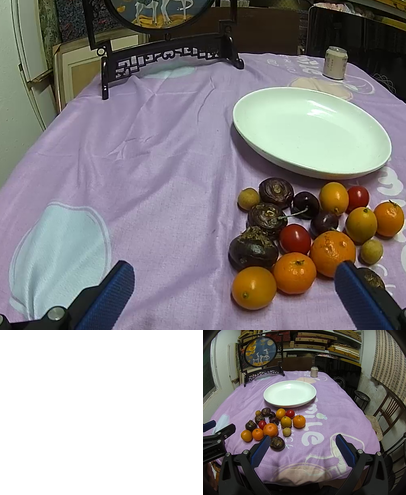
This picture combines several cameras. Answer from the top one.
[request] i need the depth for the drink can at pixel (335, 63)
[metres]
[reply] That's 0.575 metres.
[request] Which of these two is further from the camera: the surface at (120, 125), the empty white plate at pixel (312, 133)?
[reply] It's the surface at (120, 125).
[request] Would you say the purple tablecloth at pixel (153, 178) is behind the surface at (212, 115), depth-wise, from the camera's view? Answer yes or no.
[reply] no
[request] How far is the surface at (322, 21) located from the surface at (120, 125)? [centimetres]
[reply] Best guess: 117.6 centimetres.
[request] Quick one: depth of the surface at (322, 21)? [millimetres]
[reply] It's roughly 1026 millimetres from the lens.
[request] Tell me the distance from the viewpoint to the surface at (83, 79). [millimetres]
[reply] Roughly 1316 millimetres from the viewpoint.
